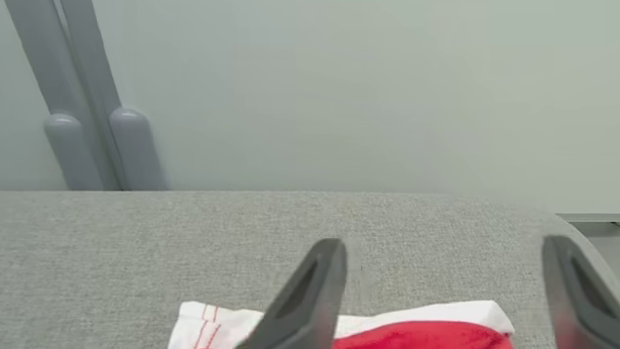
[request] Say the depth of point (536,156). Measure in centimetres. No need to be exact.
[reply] 64
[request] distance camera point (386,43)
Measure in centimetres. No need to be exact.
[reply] 57
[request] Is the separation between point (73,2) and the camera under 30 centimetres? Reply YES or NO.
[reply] NO
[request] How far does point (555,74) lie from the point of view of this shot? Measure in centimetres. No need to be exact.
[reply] 56
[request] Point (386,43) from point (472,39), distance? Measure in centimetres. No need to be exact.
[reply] 10
